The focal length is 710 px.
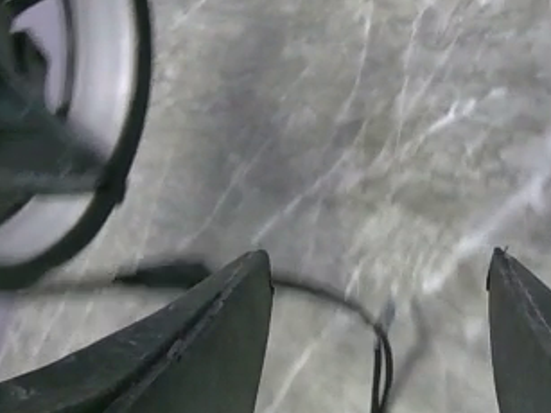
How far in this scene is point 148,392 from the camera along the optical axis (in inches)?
3.33

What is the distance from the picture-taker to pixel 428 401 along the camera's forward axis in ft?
0.883

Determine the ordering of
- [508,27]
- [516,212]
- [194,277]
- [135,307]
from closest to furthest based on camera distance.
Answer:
[516,212] → [508,27] → [194,277] → [135,307]

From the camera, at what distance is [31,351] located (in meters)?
0.603

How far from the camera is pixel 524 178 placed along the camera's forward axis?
25.3cm

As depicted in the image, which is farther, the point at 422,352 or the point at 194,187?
the point at 194,187

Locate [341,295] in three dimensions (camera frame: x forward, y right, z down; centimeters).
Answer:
(32.1, 3.0, 4.0)

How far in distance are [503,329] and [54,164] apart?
19.9 cm

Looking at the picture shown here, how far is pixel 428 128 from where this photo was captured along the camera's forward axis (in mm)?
299

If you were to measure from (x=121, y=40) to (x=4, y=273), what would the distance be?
10.7 cm

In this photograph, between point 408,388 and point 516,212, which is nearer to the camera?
point 516,212

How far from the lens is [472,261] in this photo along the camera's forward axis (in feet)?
0.870

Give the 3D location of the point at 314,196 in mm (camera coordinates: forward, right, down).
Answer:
(352, 20, -5)

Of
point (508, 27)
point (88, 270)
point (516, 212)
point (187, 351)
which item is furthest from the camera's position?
point (88, 270)

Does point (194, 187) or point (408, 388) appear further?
point (194, 187)

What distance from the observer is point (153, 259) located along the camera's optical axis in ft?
1.548

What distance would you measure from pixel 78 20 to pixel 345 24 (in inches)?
5.41

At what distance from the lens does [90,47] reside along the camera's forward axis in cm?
28.8

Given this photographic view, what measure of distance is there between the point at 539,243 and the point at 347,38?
16.4 cm

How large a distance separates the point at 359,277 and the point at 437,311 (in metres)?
0.048

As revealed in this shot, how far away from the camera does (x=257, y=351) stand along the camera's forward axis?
0.140 meters

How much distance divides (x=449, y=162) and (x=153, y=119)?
28.3 centimetres

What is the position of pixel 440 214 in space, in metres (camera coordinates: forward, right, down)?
(0.283, 0.067, 0.003)
